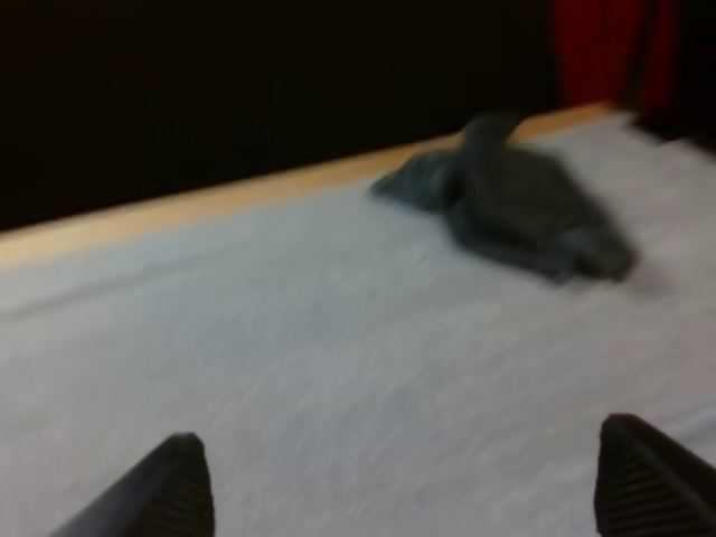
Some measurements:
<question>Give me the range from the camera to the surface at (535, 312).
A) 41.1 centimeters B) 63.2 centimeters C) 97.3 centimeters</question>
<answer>B</answer>
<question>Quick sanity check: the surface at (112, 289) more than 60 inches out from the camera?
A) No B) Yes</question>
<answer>A</answer>
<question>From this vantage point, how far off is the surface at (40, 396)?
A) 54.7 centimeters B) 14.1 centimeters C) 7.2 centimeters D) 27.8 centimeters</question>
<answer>A</answer>
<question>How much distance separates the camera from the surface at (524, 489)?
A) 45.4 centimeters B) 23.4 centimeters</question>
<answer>A</answer>
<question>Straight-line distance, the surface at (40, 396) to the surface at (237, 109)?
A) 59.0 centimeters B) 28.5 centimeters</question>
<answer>A</answer>
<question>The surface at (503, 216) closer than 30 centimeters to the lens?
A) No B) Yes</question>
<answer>A</answer>
